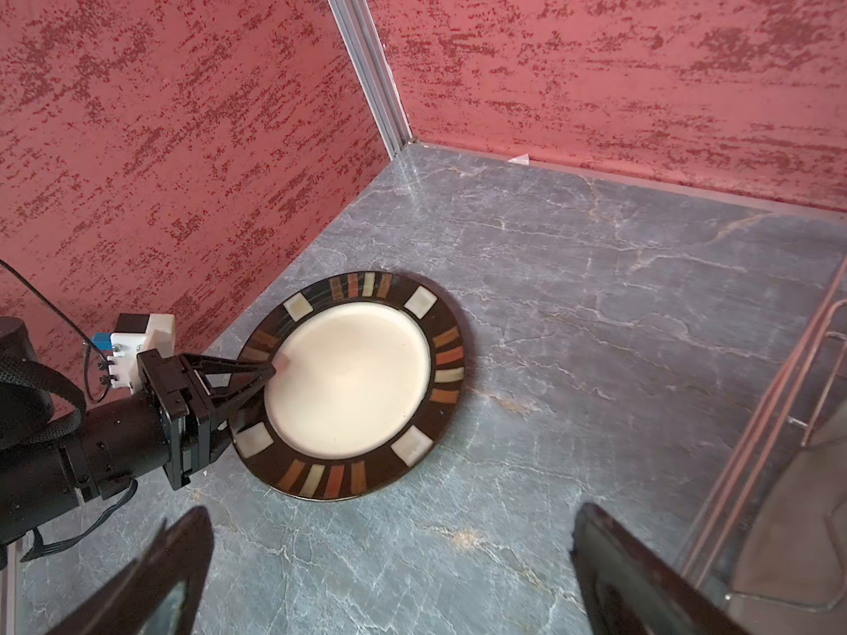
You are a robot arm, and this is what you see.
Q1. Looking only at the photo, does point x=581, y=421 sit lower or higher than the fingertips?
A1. higher

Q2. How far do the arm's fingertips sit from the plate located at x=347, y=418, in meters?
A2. 0.244 m

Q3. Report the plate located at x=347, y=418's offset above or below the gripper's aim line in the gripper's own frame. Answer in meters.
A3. down: 0.137 m

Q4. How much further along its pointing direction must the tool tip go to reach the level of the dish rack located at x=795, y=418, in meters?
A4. 0.112 m

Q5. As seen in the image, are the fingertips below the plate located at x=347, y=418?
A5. yes

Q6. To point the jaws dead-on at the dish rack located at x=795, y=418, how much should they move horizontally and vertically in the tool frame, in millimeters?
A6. right: 254 mm, then down: 65 mm

